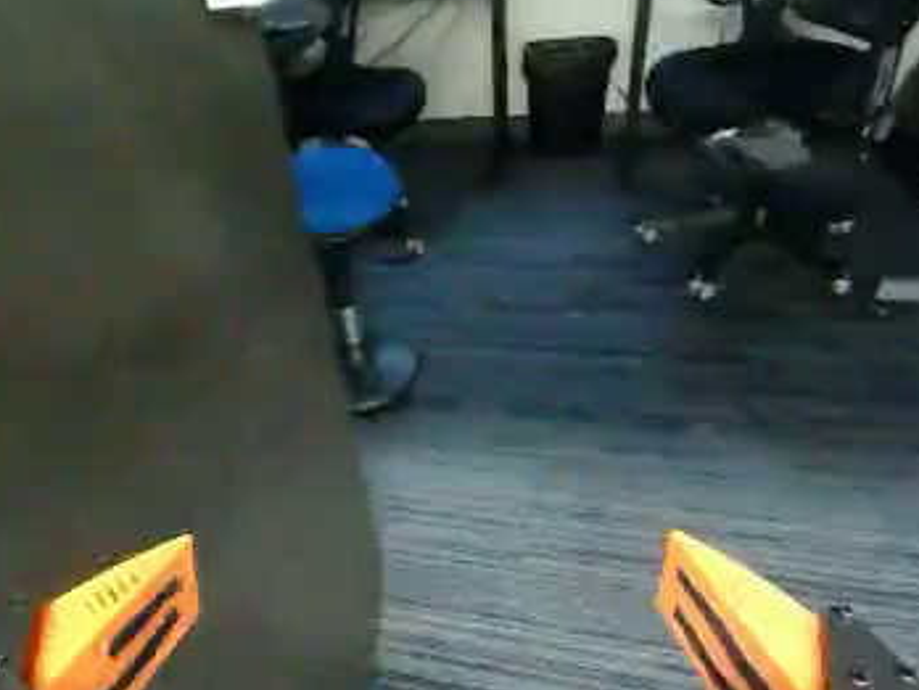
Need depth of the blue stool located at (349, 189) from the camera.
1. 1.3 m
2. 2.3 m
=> 1
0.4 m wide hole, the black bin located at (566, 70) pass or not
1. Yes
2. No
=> 1
